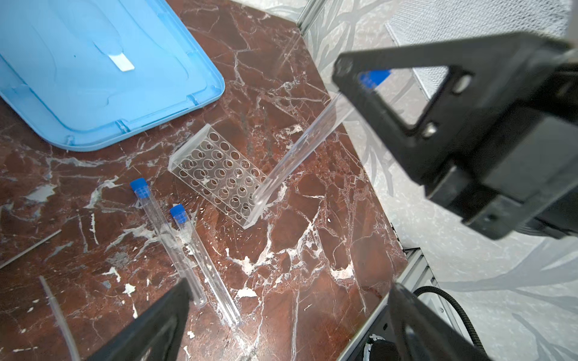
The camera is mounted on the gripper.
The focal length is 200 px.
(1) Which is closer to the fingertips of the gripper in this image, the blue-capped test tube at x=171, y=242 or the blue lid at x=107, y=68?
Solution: The blue-capped test tube
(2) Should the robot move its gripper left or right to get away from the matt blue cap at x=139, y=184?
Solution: Right
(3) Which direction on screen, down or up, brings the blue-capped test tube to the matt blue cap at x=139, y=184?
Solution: Up
